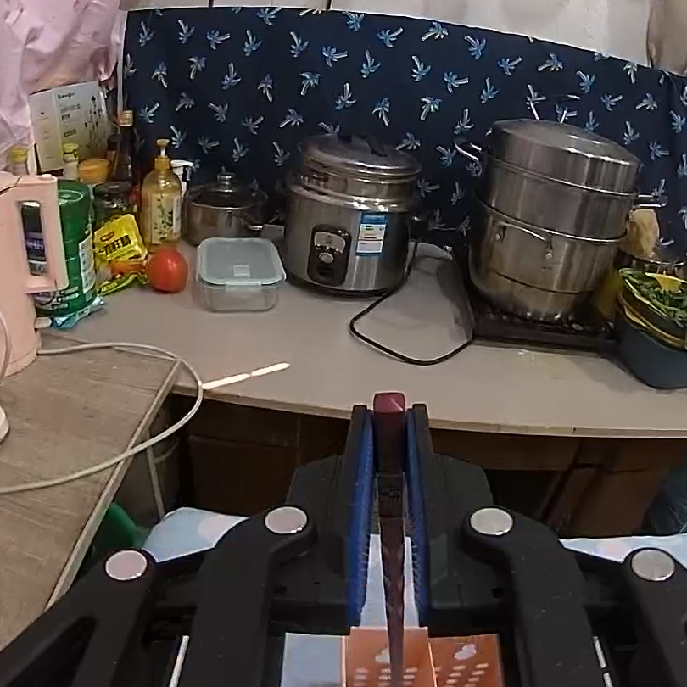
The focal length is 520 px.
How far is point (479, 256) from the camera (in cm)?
92.3
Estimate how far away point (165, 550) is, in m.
0.457
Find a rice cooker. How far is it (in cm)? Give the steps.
Pixel: (352, 190)
Opposite edges: (288, 203), (410, 225)
Span in pixels = sqrt((410 - 288)^2 + (225 - 203)^2) = 124 px
Real span ≈ 22.5 cm
Distance = focal length * real span / span in pixels = 520 * 22.5 / 124 = 94.4 cm
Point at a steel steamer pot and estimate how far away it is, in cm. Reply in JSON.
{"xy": [559, 190], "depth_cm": 79.1}
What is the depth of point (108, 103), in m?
1.040
